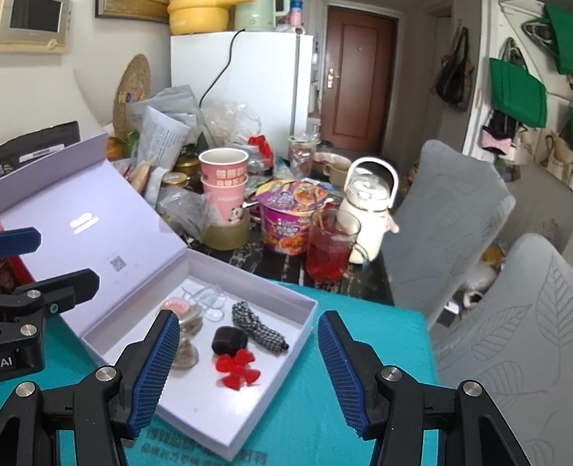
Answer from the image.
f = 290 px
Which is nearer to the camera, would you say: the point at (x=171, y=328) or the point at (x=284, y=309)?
The point at (x=171, y=328).
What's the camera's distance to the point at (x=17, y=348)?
2.6 inches.
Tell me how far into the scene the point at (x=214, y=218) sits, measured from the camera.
20.8 inches.
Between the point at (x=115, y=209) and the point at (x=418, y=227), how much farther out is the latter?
15.6 inches.
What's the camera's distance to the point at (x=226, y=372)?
12.1 inches.
